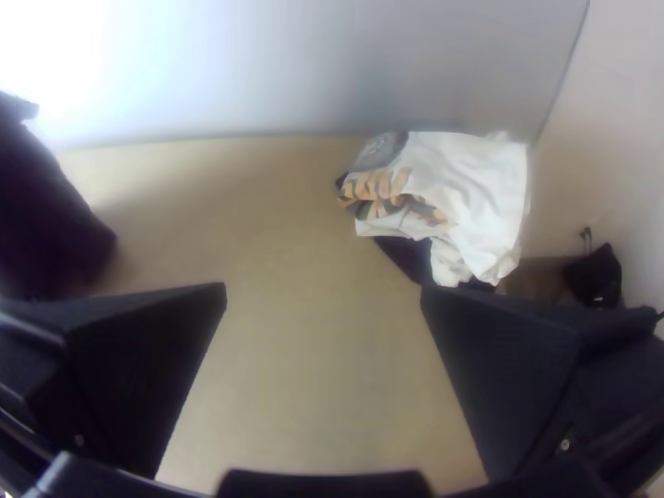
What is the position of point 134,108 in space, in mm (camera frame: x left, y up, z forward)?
(517, 350, 645)

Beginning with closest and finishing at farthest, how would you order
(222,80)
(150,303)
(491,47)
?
(150,303) < (491,47) < (222,80)

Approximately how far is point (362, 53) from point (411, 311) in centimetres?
49.7

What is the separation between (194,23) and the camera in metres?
0.473

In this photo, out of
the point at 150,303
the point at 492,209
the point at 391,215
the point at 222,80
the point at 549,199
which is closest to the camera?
the point at 150,303

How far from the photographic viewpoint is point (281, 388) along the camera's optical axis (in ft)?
1.216

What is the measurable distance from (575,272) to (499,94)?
120.8cm

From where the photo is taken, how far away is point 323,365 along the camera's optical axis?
0.387 metres

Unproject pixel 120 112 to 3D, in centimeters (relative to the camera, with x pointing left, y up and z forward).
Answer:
(56.9, 34.9, 64.9)

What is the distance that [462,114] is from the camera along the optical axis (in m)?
0.665

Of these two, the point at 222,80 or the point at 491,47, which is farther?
the point at 222,80

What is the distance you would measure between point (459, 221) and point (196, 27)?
607mm

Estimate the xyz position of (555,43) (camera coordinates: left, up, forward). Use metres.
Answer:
(-0.511, 0.437, 0.461)

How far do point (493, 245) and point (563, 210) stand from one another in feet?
3.087

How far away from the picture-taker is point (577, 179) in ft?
2.686

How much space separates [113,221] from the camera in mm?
495

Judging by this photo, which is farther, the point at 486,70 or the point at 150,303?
the point at 486,70

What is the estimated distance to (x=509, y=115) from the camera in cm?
65.3

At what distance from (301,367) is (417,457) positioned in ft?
0.629

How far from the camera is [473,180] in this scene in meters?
0.365

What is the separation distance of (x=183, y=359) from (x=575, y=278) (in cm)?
177.6

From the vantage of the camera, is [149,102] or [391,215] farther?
[149,102]

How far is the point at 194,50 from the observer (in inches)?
20.78
